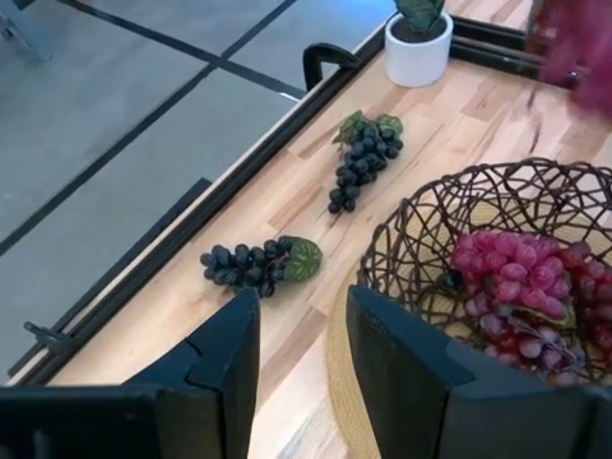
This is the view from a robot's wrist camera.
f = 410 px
Distance from the fingertips to the basket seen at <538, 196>: 41.2 centimeters.
Relative to the camera, the green leaf seen at <306, 254> sits at a depth of 48.3 centimeters.
The TCP must translate sideways to align with the green leaf seen at <306, 254>, by 3.8 centimeters right.
